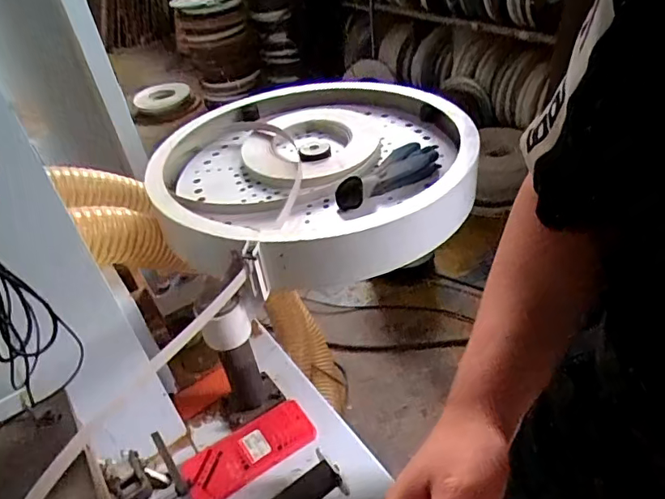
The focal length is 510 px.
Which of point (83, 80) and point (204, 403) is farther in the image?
point (83, 80)

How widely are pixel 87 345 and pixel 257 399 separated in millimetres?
361

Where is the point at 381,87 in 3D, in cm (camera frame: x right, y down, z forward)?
(12.5, -41.0, 128.1)

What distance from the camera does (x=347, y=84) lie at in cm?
129.3

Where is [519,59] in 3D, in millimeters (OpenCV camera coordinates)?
(875, -889, 2375)

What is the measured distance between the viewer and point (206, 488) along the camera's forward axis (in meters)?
0.861

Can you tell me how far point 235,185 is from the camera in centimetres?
107.0

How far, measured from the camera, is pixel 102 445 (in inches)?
33.99

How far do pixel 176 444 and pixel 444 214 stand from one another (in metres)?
0.656

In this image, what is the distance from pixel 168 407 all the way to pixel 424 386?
94.7 cm

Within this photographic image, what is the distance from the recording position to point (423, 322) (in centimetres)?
184.8

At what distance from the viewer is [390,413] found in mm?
1592

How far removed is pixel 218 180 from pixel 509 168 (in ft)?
5.180

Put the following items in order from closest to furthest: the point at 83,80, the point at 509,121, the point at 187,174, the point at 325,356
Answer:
the point at 187,174 < the point at 83,80 < the point at 325,356 < the point at 509,121

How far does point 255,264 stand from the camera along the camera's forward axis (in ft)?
2.563

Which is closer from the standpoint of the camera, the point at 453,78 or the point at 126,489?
the point at 126,489

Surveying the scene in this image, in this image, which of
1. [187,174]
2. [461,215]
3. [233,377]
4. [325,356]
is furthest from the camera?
[325,356]

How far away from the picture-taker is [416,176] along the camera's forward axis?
96.9cm

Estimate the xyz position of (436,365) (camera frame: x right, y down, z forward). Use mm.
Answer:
(346, 385, 1683)

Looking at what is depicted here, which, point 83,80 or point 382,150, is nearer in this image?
point 382,150

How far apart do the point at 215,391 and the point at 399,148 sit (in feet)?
2.021

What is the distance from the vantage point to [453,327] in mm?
1852

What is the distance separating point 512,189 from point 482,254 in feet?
1.232
